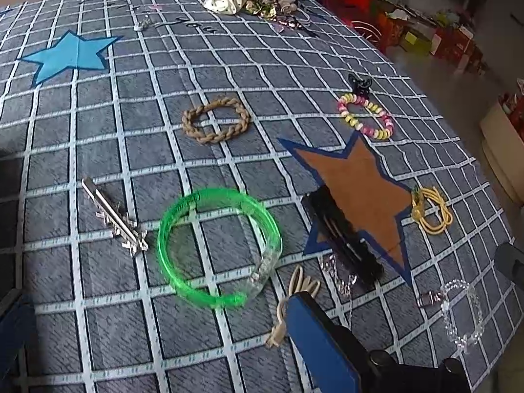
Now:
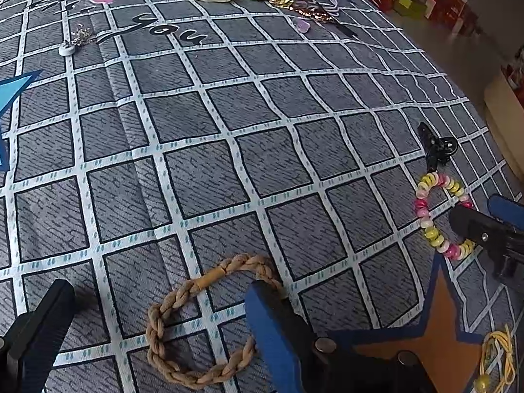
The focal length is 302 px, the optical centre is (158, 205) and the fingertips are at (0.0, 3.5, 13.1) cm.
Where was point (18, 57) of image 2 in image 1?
[106, 29]
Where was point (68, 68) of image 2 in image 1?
[139, 36]
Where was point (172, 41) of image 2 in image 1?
[198, 30]
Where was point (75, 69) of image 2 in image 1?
[144, 37]
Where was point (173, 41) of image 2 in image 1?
[199, 30]
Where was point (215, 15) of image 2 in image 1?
[224, 20]
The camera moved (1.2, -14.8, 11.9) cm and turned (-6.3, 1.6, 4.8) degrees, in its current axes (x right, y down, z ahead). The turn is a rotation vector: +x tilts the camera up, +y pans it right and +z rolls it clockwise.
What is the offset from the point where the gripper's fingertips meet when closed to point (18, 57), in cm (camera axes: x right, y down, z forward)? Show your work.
Same point in image 1: (106, 29)
Lens distortion: too large to triangulate
Estimated depth: about 20.0 cm
Right of the camera: about -11.1 cm
Down from the camera: about -11.7 cm
Offset = (right, down, depth) - fingertips = (-11.1, -11.7, 20.0) - (0.0, 3.5, 13.1) = (-11.1, -15.2, 6.9) cm
Would closing now pinch that exact spot? no
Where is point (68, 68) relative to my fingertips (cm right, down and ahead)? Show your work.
Same point in image 1: (139, 36)
Lens distortion: too large to triangulate
Estimated depth: about 18.9 cm
Right of the camera: about -6.3 cm
Down from the camera: about -9.6 cm
Offset = (right, down, depth) - fingertips = (-6.3, -9.6, 18.9) - (0.0, 3.5, 13.1) = (-6.3, -13.1, 5.8) cm
Would closing now pinch that exact spot? no
